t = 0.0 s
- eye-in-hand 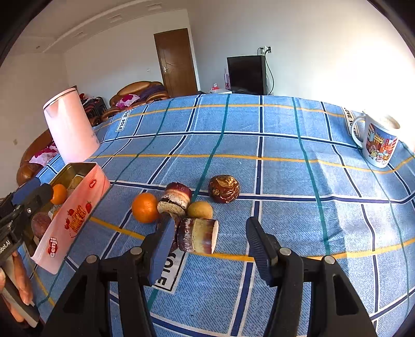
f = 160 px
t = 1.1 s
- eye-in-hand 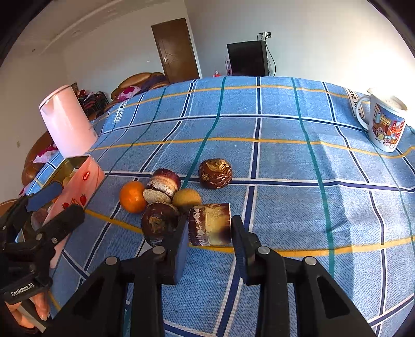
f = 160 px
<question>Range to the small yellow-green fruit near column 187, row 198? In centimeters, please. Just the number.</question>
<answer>14.3</answer>
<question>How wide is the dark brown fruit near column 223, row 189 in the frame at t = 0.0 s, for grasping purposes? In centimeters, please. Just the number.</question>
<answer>3.7</answer>
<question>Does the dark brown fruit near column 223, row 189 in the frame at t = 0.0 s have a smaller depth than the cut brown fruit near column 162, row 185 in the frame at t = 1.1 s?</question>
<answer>No</answer>
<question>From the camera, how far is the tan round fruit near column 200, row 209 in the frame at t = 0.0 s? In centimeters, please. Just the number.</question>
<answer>15.7</answer>
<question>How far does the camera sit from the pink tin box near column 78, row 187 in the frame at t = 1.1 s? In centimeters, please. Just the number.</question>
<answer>18.3</answer>
